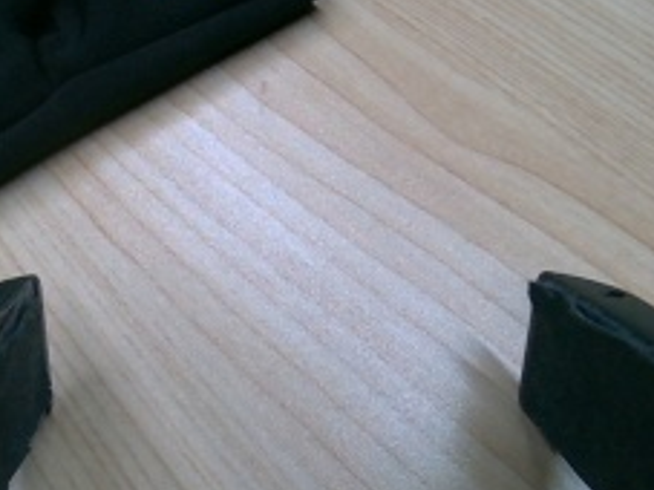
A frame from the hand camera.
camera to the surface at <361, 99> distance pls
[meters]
about 0.139m
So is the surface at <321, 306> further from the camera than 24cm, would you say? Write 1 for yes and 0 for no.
0
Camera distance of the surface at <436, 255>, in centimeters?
about 12.2cm
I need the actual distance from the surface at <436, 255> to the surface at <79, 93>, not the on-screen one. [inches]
about 3.0in
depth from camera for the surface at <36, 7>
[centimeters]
about 12.4cm
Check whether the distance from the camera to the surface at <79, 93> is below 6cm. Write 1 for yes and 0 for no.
0
